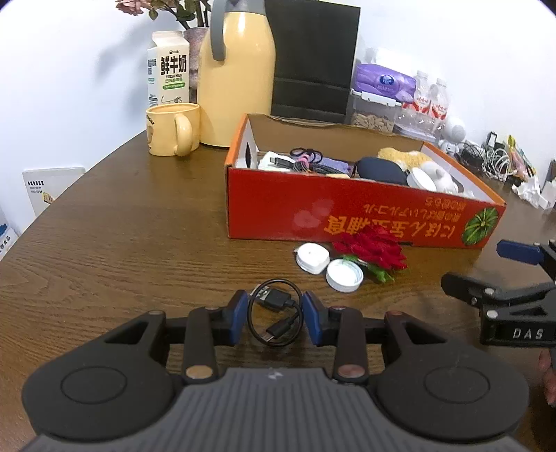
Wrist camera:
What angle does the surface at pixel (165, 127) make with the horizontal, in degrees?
About 90 degrees.
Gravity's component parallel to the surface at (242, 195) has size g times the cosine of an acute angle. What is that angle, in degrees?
About 2 degrees.
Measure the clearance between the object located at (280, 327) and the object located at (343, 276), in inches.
About 2.0 inches.
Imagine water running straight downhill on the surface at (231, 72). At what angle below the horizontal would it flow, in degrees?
About 88 degrees.
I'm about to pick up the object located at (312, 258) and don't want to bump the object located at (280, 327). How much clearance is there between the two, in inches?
About 2.2 inches.
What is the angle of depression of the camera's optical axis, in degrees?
About 36 degrees.
